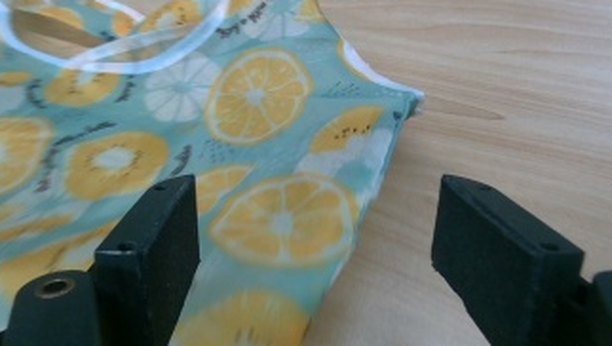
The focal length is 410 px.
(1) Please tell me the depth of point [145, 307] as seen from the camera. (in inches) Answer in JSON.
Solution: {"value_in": 2.6}
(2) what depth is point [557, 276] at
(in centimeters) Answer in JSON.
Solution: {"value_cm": 7.0}
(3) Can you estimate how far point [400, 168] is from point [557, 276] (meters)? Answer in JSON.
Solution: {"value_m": 0.137}
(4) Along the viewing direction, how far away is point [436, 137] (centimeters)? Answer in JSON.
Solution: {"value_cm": 21.3}
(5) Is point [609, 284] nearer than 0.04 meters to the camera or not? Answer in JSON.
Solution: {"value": false}
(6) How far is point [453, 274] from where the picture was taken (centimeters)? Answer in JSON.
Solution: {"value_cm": 9.6}
